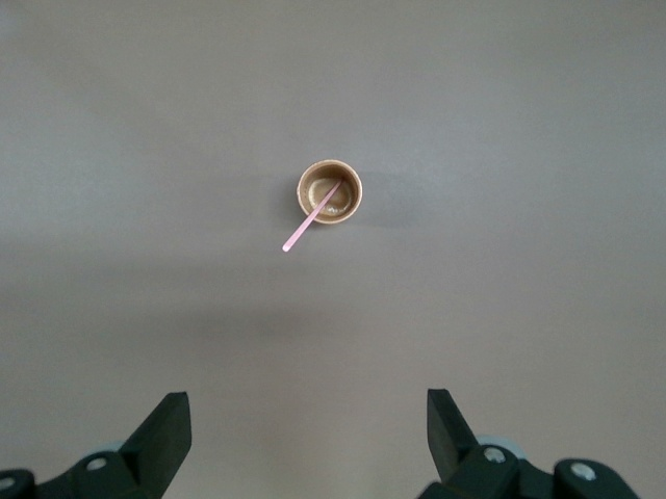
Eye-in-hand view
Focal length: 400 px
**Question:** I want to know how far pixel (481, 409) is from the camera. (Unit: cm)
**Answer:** 66.3 cm.

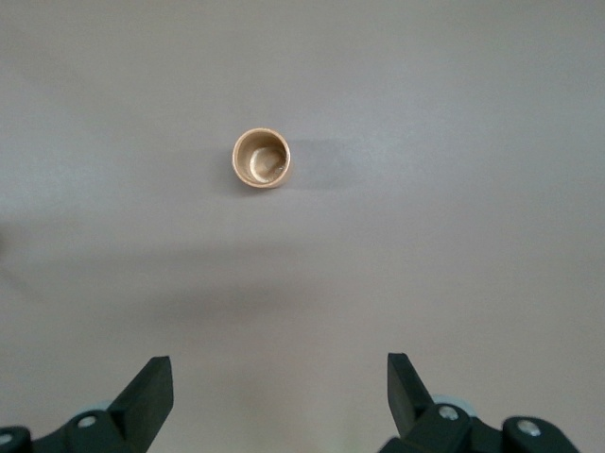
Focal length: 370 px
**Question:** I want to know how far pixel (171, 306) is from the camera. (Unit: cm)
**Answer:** 65.7 cm.

